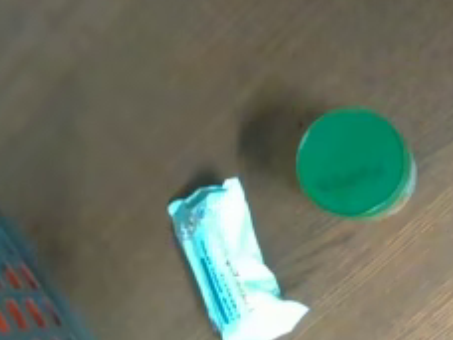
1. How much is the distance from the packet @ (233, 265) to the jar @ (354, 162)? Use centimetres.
Close to 12.0cm.
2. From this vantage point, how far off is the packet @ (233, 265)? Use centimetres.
Looks like 45.2cm.
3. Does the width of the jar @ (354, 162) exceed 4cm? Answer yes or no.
Yes.
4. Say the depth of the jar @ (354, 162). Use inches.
15.3in, roughly.
